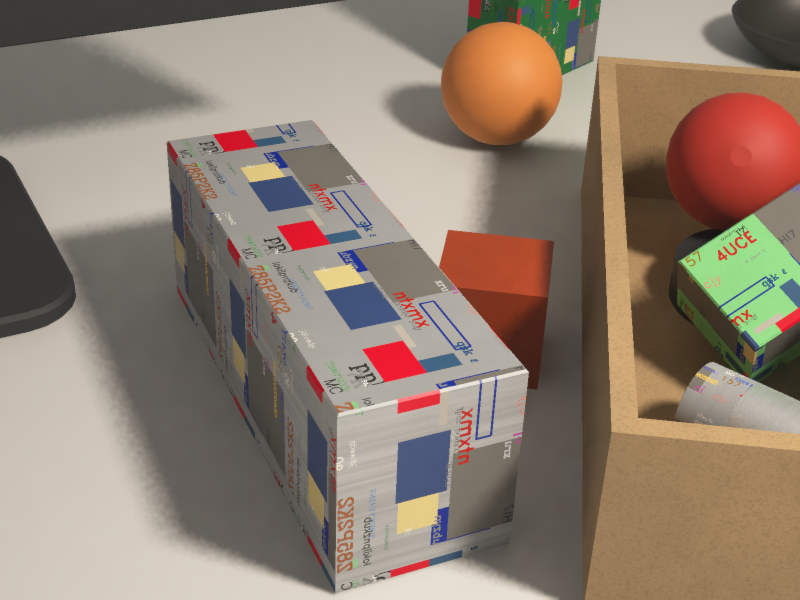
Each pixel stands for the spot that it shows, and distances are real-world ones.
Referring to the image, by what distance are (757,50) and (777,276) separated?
39.4 cm

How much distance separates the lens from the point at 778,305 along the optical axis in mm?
494

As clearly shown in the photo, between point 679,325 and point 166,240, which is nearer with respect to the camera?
point 679,325

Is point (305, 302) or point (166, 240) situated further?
point (166, 240)

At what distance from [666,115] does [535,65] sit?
0.259 ft

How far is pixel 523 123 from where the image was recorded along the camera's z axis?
682 millimetres

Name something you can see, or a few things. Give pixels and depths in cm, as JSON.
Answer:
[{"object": "ball", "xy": [501, 83], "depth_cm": 66.9}]

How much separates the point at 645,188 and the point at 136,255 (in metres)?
0.260

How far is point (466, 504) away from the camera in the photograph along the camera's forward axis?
0.425 m

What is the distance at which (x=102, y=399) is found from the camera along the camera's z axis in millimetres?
507

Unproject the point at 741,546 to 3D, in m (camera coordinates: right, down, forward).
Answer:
(0.107, 0.077, 0.398)

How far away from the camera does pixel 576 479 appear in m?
0.476

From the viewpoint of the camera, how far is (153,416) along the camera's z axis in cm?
49.9

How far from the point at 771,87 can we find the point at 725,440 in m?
0.295

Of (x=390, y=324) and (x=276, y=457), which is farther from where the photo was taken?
(x=276, y=457)

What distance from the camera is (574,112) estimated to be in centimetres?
75.5

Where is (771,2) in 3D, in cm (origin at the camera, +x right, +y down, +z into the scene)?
(25.4, -20.3, 87.2)

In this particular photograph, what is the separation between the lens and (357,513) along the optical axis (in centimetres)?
40.7
